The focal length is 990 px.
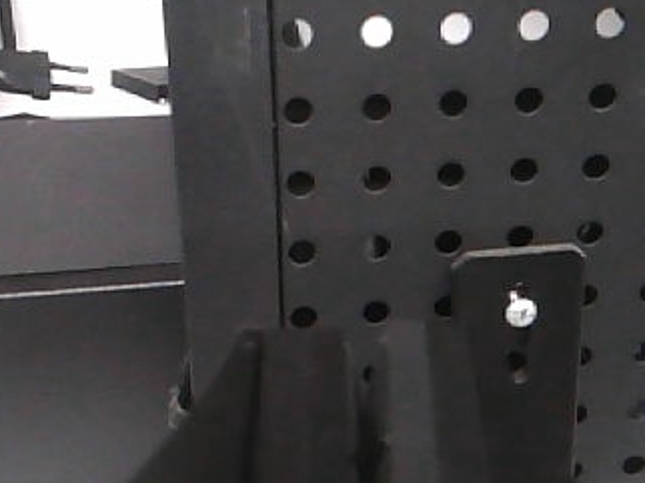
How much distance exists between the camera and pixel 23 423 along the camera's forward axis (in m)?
0.264

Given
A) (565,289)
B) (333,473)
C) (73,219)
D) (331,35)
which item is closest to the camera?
(333,473)

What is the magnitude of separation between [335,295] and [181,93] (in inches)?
2.24

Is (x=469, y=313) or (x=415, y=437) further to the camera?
(x=469, y=313)

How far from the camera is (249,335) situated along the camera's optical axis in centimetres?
10.9

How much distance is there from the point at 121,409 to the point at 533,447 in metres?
0.193

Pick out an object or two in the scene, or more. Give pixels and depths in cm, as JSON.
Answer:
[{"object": "black bracket", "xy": [517, 305], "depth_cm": 22.0}]

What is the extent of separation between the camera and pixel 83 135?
10.32 inches

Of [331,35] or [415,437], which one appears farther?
[331,35]

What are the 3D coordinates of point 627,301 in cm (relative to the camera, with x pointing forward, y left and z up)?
(22.6, -7.0, -1.4)

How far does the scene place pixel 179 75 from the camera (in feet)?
0.630

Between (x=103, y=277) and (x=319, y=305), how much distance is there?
0.064 m

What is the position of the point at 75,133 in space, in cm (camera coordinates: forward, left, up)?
(26.2, 6.5, 2.9)

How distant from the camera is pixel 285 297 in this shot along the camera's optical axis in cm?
21.7

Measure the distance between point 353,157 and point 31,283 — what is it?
0.096 m

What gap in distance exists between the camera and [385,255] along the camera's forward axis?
0.215 meters

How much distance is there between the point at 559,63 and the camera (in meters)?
0.199

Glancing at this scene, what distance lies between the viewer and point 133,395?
264 mm
